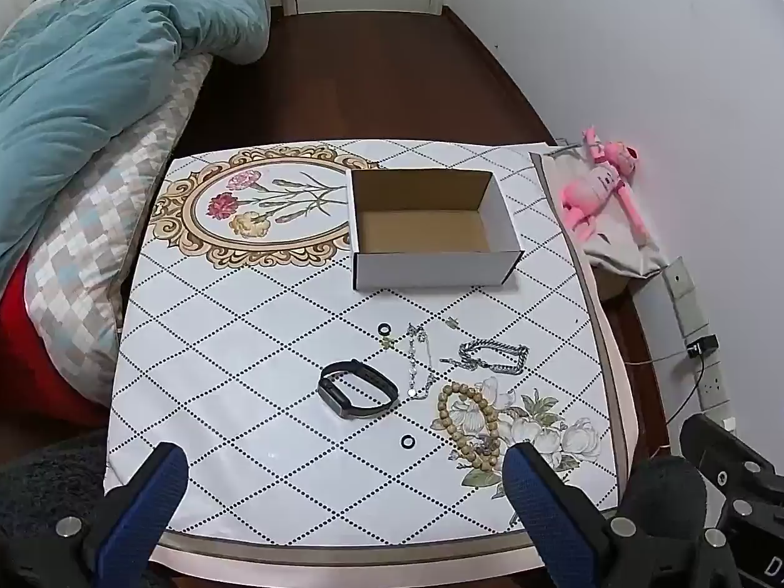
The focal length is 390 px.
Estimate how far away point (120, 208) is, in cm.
46.6
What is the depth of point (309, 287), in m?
0.422
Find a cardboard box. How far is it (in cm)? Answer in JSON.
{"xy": [421, 225], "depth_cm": 45.2}
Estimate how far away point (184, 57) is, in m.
0.647
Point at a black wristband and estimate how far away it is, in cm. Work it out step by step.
Position in the image: (337, 400)
Edges: (336, 412), (374, 368)
Span in pixels = √((374 - 336)² + (412 - 368)²) = 58 px
True span ≈ 5.6 cm
Distance from the camera = focal length · true span / span in pixels = 390 · 5.6 / 58 = 37.7 cm
